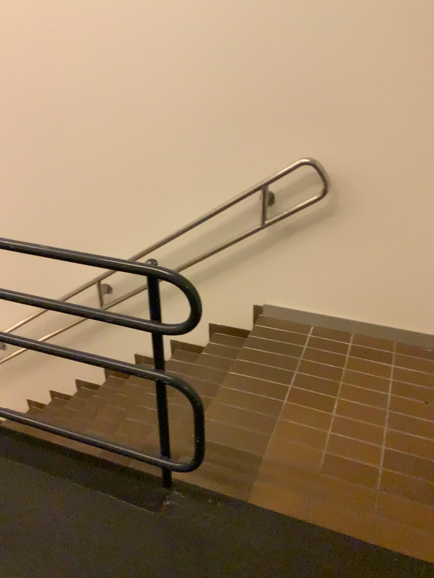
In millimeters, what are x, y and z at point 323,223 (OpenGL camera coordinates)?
(515, 285, -2297)

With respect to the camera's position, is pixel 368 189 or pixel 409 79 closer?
pixel 409 79

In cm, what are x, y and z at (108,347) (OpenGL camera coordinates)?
(-74, -44, -327)

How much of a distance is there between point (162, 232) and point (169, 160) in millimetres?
434

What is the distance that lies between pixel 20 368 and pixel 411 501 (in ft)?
10.4

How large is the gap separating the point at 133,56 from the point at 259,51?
0.62 metres

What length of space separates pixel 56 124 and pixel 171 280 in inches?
70.5

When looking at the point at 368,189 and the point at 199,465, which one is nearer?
the point at 199,465

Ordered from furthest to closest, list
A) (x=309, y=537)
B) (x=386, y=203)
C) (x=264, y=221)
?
(x=264, y=221) > (x=386, y=203) > (x=309, y=537)

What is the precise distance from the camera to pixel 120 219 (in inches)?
108

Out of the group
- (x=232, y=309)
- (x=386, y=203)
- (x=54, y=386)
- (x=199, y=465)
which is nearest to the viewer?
(x=199, y=465)

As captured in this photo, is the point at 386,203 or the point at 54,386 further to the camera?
the point at 54,386

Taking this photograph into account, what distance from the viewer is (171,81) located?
224cm

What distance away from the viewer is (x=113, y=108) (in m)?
2.41

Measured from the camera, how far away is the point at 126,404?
2.89m

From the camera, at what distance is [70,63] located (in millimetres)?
2383

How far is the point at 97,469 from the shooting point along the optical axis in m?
1.76

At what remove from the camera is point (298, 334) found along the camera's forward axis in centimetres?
252

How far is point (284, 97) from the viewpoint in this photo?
6.82ft

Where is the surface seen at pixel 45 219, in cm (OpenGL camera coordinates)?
(-105, 39, -293)

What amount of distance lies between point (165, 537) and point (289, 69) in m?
1.85

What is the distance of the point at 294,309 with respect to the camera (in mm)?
2605

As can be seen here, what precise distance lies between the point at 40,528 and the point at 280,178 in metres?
1.72
